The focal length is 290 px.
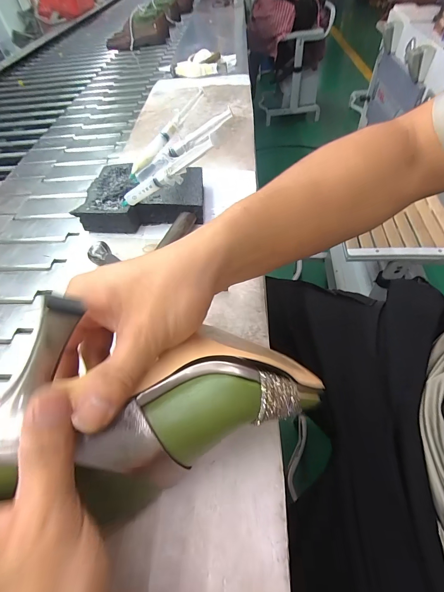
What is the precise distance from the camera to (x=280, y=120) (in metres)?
2.281

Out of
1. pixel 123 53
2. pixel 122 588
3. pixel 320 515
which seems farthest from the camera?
pixel 123 53

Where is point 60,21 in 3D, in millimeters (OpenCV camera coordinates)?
(-920, -1568, 1658)

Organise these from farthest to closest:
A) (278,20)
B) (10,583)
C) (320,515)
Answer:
(278,20)
(320,515)
(10,583)

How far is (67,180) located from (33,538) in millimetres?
652

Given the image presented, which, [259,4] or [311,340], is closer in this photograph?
[311,340]

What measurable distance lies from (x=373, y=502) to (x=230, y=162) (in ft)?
1.818

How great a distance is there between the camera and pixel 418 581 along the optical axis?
0.323 metres

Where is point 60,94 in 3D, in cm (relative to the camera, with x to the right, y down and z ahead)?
(-54.7, -68.0, 98.1)

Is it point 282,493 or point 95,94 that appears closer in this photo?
point 282,493

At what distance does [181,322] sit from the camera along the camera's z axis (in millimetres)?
184

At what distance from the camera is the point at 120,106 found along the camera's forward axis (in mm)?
848

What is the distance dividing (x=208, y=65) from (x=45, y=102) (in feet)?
1.859

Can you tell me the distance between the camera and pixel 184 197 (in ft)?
1.279

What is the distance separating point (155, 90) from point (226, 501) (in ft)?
2.900

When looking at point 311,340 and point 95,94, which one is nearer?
point 311,340

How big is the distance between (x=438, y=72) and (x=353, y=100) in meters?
1.362

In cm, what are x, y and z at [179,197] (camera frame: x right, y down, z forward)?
(-5.7, -13.2, 39.0)

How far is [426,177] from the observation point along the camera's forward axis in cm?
26.9

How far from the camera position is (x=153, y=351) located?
17.9 cm

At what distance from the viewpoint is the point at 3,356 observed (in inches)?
14.21

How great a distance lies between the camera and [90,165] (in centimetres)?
64.7
